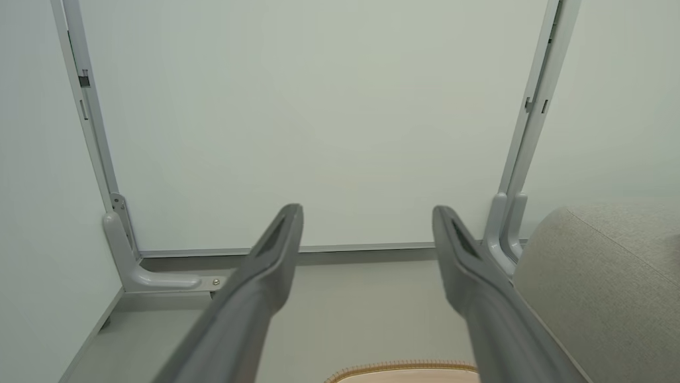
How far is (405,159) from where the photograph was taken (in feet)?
2.659

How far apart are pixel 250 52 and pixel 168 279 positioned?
1.696 feet

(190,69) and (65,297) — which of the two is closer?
(65,297)

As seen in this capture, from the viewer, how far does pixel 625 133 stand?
2.812ft

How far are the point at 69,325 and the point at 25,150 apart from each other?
29.0 cm

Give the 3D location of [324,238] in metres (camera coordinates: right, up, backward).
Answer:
(-0.041, -0.126, -0.875)

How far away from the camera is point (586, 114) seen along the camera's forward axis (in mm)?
821

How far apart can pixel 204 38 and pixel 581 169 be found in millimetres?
1017

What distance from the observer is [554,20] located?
72.3cm

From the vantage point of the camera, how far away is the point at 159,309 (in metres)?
0.759

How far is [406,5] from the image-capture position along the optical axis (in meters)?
0.667

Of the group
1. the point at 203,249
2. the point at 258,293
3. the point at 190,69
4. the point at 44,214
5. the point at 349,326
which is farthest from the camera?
the point at 203,249

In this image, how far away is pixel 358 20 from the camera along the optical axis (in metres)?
0.669

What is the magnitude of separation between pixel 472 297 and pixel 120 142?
32.16 inches

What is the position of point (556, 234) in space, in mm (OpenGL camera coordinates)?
(422, -83, -603)

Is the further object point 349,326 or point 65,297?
point 349,326

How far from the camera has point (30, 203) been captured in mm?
460

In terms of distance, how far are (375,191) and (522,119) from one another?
16.55 inches

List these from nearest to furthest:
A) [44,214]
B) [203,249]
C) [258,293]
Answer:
[258,293] < [44,214] < [203,249]

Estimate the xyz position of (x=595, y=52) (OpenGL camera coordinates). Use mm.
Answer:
(628, 344, -752)

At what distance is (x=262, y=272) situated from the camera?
0.263ft

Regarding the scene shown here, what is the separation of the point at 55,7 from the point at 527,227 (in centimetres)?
117.7

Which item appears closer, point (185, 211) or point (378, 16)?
point (378, 16)
